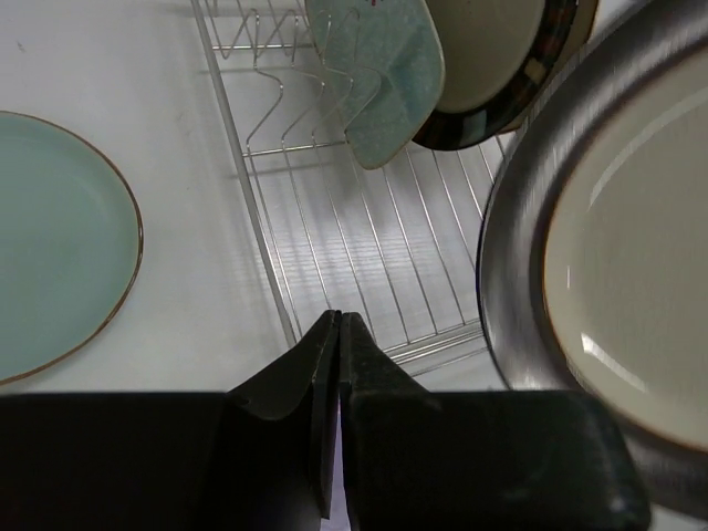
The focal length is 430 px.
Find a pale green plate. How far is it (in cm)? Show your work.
Pixel: (70, 215)
Edges: (71, 134), (71, 352)
Span in the image = 352 − 134 = 218 px
Real span ≈ 16.7 cm
Depth = focal length × real span / span in the image = 430 × 16.7 / 218 = 32.9 cm
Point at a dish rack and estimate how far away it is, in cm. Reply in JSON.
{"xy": [377, 243], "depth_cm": 40.5}
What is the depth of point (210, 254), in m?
0.356
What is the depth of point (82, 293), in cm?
31.3
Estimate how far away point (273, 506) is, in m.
0.052
